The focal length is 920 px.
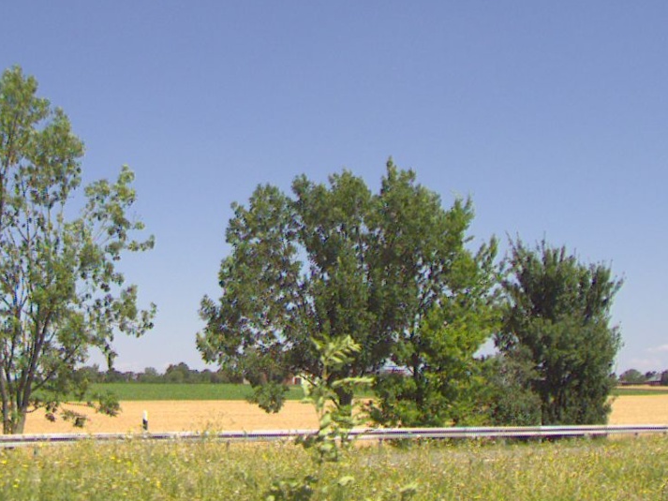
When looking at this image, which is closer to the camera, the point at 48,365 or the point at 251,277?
the point at 48,365

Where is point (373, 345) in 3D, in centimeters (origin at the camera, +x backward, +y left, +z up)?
(-3415, -136, -329)

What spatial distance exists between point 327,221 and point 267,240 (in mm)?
4072

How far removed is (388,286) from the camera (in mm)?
33164

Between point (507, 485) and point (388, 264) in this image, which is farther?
point (388, 264)

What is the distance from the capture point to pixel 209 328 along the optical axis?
1225 inches

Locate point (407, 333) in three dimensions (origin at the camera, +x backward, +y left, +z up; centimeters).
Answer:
(-3691, -269, -313)

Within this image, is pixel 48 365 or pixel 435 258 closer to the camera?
pixel 48 365

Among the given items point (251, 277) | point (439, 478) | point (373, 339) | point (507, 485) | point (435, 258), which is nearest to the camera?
point (507, 485)

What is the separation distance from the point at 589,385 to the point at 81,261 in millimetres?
24652

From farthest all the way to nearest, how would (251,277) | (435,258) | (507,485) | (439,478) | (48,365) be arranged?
(435,258) → (251,277) → (48,365) → (439,478) → (507,485)

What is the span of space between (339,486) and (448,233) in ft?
106

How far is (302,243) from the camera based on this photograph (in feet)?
111

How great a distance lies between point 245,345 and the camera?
33.4 meters

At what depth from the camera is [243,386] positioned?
31.6 metres

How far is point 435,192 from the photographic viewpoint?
34.8m

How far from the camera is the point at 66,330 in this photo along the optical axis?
2486 cm

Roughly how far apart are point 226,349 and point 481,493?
27.5 meters

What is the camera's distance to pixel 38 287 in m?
24.5

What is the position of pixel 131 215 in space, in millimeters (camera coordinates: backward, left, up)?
(-26965, 5920, 1037)

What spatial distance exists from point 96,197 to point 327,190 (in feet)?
29.2

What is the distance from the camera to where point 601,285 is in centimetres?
4300

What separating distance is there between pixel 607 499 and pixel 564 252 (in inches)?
1558
